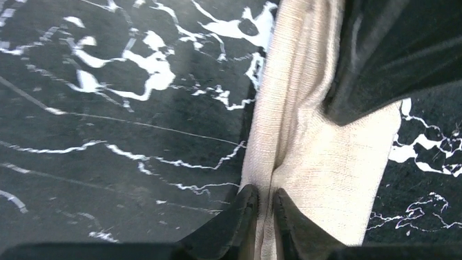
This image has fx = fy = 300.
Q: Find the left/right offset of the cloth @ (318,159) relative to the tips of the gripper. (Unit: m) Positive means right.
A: 0.028
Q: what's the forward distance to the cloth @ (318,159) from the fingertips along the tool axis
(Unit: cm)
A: 1.4
